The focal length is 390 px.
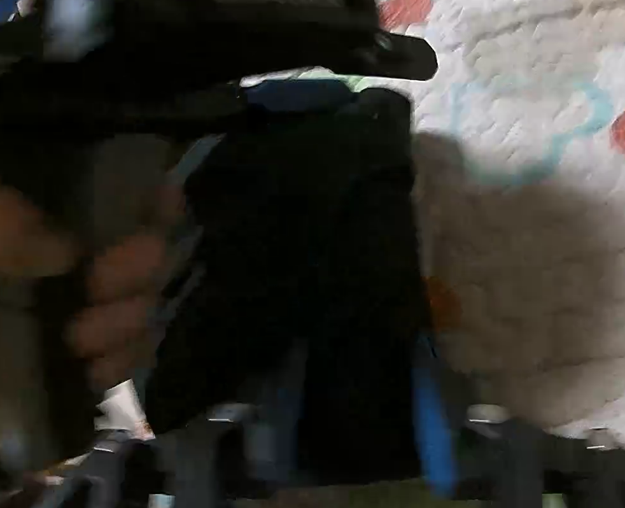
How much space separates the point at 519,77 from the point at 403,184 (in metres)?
0.123

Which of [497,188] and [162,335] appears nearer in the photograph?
[162,335]

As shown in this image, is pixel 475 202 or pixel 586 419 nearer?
pixel 586 419

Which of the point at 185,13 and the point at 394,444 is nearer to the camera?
the point at 185,13

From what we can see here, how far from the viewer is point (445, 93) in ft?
0.731

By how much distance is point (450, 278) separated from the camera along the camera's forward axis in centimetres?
16.6

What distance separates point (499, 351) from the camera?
0.138 meters

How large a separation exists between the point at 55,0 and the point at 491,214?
18.7 cm

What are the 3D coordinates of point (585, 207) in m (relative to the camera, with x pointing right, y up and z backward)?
(0.120, 0.020, -0.143)

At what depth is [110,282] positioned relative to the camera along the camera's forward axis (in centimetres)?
10.9

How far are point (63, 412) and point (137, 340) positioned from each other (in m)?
0.037

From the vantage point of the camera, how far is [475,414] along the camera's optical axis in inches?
3.19

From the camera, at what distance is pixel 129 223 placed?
0.112 m

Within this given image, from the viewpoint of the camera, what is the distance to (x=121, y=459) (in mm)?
70

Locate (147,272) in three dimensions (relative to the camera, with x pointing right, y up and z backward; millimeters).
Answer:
(-52, -6, -116)

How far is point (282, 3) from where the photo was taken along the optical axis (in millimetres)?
86

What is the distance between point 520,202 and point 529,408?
0.094 m

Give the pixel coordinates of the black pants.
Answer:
(289, 256)
